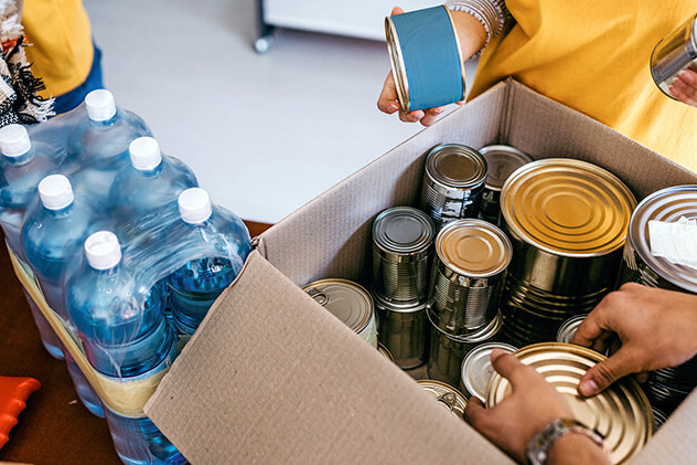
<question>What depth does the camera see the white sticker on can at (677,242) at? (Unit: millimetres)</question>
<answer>Its depth is about 782 millimetres.</answer>
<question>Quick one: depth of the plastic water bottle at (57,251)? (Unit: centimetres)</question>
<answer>The depth is 76.9 centimetres.</answer>
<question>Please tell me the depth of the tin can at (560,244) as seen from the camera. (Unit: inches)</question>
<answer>32.9 inches from the camera.</answer>
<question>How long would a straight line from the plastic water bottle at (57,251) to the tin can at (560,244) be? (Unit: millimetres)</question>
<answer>approx 480 millimetres</answer>
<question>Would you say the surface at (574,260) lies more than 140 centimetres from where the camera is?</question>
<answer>no</answer>
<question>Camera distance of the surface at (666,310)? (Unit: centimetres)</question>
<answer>Around 69.5 centimetres.</answer>
